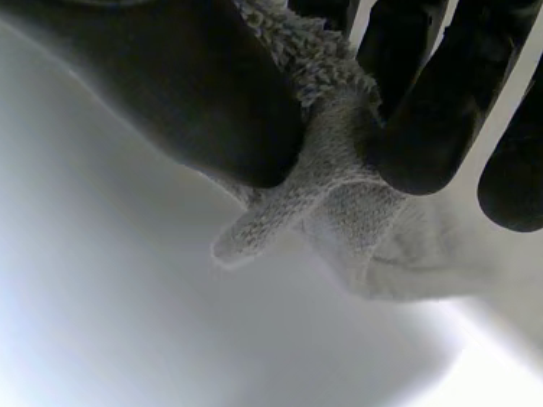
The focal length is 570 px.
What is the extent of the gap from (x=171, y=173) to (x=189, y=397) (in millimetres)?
214

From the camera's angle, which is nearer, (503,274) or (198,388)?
(198,388)

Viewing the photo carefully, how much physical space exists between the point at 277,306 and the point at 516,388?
25.6 centimetres

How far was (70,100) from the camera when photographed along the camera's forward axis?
0.563 meters

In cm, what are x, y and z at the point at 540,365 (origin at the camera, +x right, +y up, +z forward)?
(28.6, -17.3, 56.9)

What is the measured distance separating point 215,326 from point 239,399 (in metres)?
0.062

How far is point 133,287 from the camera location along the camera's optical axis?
1.506 ft

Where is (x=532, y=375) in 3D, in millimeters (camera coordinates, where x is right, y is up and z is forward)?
(268, -178, 552)

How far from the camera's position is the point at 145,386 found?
414 millimetres

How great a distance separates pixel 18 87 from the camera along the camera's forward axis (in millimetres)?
549

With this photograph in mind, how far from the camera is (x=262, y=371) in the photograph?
1.477 ft

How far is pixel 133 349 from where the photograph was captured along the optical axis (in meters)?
0.428

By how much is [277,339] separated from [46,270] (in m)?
0.186

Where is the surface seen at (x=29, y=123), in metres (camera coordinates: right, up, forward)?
(-0.209, 0.069, 0.528)

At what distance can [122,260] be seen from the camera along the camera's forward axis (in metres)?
0.472

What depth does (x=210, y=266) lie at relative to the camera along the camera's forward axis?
497mm

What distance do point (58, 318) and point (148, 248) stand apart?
0.300 feet

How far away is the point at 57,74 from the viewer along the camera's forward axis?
0.579 m

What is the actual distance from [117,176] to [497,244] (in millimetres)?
388
